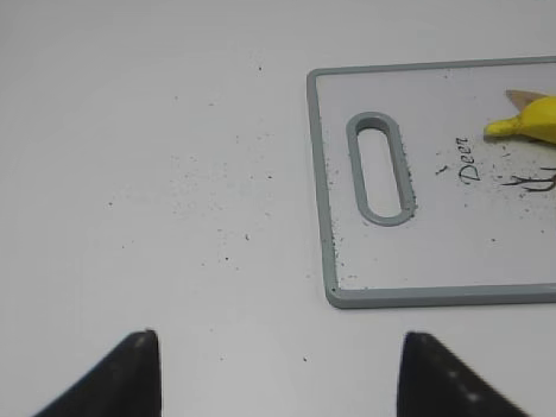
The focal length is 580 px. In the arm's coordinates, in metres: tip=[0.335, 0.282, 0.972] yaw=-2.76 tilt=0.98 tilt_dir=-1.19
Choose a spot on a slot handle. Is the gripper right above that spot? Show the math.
Slot handle: pixel (383, 168)
Going straight down, the gripper lands: below the picture
Error right in the picture ≈ 0.082 m
Error up in the picture ≈ 0.244 m
Picture right, in the arm's axes = (cos(yaw), sin(yaw)) = (cos(-2.76), sin(-2.76)) = (-0.928, -0.372)
Picture up, in the arm's axes = (-sin(yaw), cos(yaw)) = (0.372, -0.928)
Move = error right · picture right + error up · picture up = 0.082 · (-0.928, -0.372) + 0.244 · (0.372, -0.928) = (0.015, -0.257) m
New position = tip + move = (0.335, 0.282) + (0.015, -0.257) = (0.350, 0.025) m
Length of the move = √(0.015² + (-0.257)²) = 0.257 m
Lined up (within 0.02 m)? 0.257 ≥ 0.02, so no
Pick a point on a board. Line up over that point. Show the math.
Board: pixel (443, 252)
Going straight down, the gripper lands: below the picture
Error right in the picture ≈ 0.113 m
Error up in the picture ≈ 0.165 m
Picture right, in the arm's axes = (cos(yaw), sin(yaw)) = (cos(-2.76), sin(-2.76)) = (-0.928, -0.372)
Picture up, in the arm's axes = (-sin(yaw), cos(yaw)) = (0.372, -0.928)
Move = error right · picture right + error up · picture up = 0.113 · (-0.928, -0.372) + 0.165 · (0.372, -0.928) = (-0.043, -0.195) m
New position = tip + move = (0.335, 0.282) + (-0.043, -0.195) = (0.292, 0.087) m
Length of the move = √((-0.043)² + (-0.195)²) = 0.200 m
Already lined up (within 0.02 m)? 0.200 ≥ 0.02, so no
